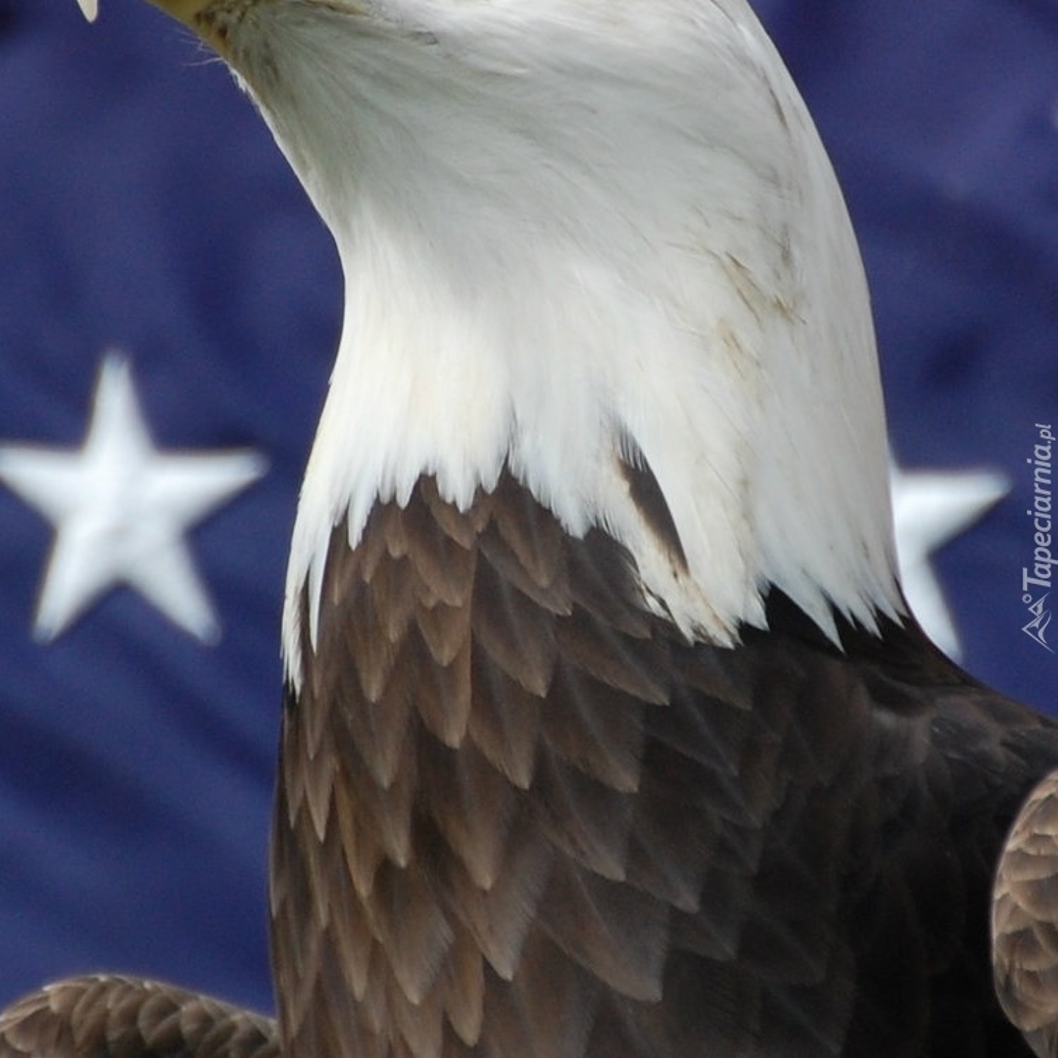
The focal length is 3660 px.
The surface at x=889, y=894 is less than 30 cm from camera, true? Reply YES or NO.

NO

